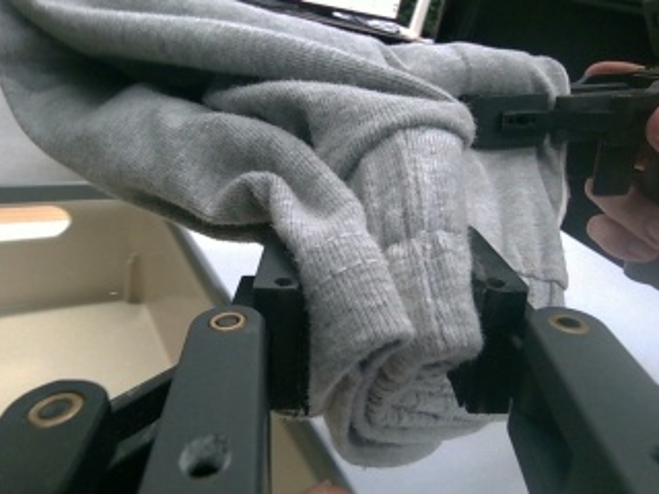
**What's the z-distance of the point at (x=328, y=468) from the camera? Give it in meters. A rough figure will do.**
0.17 meters

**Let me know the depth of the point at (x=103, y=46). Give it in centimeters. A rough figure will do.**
11 centimeters

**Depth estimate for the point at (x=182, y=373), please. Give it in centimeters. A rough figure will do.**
6 centimeters

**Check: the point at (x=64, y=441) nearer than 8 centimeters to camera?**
yes

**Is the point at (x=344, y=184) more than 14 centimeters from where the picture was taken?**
no

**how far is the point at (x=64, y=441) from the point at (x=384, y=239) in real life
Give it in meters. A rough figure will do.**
0.06 meters

